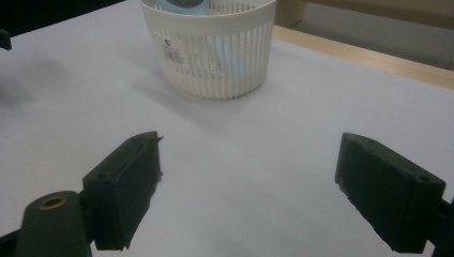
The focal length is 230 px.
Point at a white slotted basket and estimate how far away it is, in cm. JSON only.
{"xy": [212, 45], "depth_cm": 23.0}
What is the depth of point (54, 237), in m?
0.049
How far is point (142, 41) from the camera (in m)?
0.424
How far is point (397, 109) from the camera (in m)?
0.265
